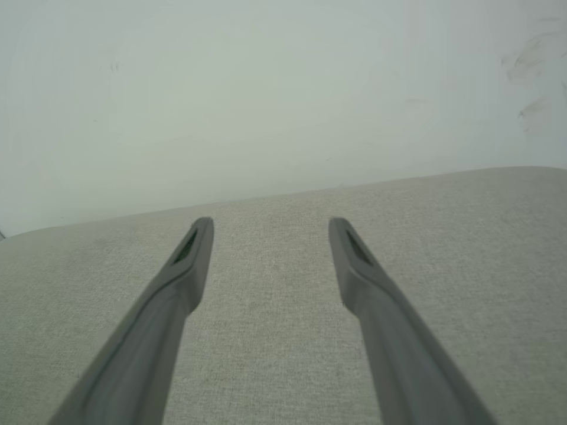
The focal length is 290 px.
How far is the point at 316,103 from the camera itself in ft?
1.791

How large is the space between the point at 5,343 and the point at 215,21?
55.5cm

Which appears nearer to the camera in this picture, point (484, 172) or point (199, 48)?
point (484, 172)

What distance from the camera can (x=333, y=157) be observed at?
1.969ft

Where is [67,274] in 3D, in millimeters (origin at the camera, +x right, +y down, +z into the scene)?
(-303, 87, 379)

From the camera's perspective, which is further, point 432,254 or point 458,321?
point 432,254

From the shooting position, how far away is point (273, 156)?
0.609 m

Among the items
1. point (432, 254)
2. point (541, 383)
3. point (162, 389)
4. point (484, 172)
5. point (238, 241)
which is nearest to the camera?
point (162, 389)

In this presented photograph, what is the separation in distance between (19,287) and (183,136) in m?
0.389

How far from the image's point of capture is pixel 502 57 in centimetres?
48.1

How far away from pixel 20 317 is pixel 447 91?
0.726 metres

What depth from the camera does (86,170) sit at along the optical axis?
0.673m

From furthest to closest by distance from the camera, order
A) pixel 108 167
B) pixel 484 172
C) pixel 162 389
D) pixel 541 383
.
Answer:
pixel 108 167 > pixel 484 172 > pixel 541 383 > pixel 162 389

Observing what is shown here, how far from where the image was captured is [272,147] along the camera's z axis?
59.9 centimetres

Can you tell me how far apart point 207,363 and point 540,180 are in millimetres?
450

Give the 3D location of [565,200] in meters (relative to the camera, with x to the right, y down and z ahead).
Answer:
(0.323, -0.014, 0.333)

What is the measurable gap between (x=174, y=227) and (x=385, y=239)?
0.301 meters

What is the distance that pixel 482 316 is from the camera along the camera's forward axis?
22.9 cm

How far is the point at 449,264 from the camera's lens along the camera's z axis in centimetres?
27.8

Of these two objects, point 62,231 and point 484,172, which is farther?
point 62,231

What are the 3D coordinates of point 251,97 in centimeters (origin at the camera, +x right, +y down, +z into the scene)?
(-6.2, -22.3, 54.9)

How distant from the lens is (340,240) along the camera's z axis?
9.3cm

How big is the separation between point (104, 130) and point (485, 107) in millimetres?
769
